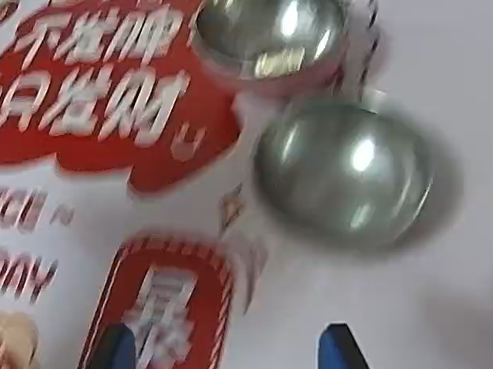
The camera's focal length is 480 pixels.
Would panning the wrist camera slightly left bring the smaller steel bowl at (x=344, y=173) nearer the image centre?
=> No.
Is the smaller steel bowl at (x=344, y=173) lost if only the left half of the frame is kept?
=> Yes.
